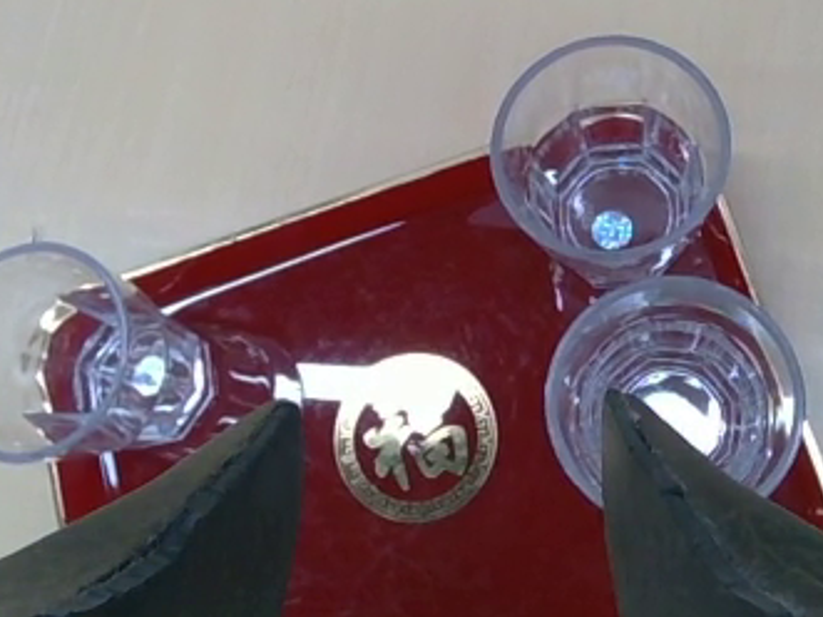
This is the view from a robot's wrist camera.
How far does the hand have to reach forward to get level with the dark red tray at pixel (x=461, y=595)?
4.6 centimeters
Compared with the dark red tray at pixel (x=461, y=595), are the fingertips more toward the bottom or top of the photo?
top
